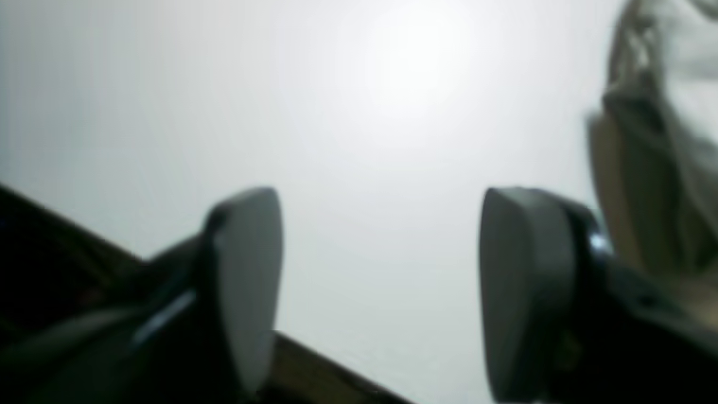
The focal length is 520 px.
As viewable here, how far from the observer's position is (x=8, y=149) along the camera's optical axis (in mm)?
182

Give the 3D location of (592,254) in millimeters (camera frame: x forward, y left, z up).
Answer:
(80, -37, -8)

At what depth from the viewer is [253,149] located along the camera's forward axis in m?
0.19

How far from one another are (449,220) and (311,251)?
0.05 meters

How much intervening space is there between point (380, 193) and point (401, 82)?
45 millimetres

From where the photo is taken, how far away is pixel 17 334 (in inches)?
29.47

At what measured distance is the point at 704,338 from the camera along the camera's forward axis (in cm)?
6.2

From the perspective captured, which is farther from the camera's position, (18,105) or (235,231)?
(18,105)

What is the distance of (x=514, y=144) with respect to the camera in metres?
0.20

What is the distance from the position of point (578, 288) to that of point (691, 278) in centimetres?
15.8

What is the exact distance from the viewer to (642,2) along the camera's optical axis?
21.5 cm

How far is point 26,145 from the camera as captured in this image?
0.18 m

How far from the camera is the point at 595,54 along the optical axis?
0.22 metres

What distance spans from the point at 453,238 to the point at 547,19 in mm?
103

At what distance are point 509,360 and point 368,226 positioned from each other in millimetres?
107

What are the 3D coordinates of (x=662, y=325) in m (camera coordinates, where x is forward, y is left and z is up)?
(0.066, -0.041, -0.017)

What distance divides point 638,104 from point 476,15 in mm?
75

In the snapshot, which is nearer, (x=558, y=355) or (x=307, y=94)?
(x=558, y=355)

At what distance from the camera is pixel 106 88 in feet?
0.63

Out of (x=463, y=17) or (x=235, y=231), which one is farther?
(x=463, y=17)

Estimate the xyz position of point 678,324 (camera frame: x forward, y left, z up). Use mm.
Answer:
(66, -44, -17)
